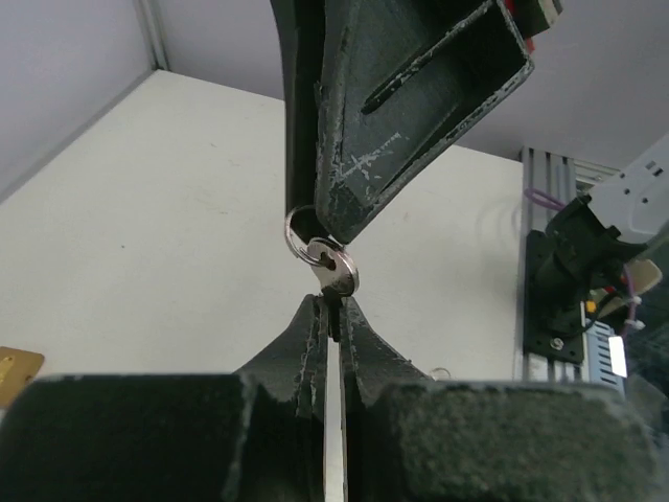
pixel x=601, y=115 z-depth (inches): 25.9
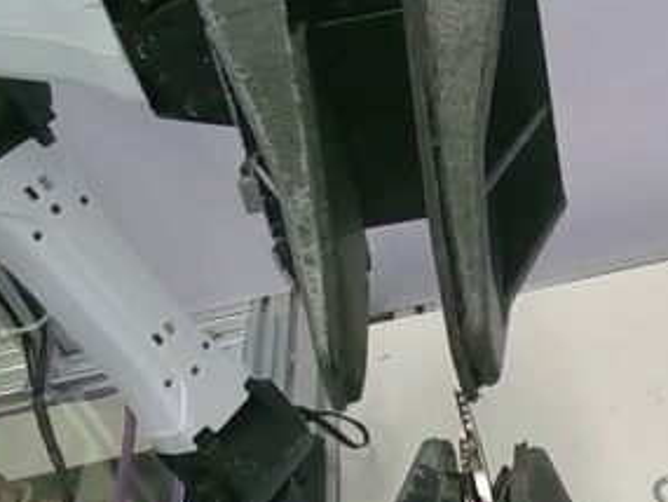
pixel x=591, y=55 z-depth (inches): 31.0
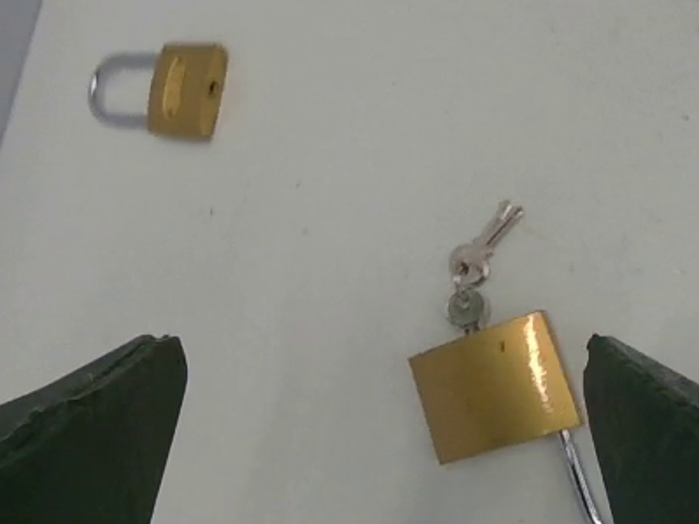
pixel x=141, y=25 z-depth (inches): 18.4
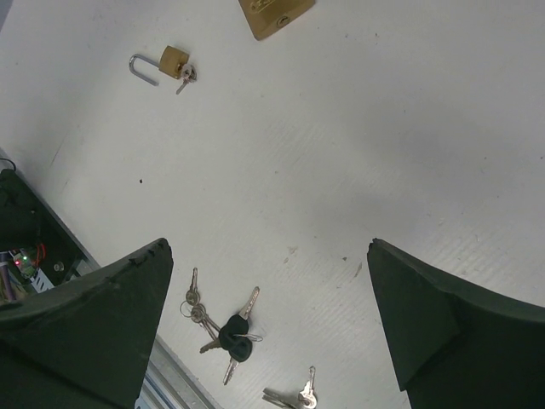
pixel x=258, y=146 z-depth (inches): 13.7
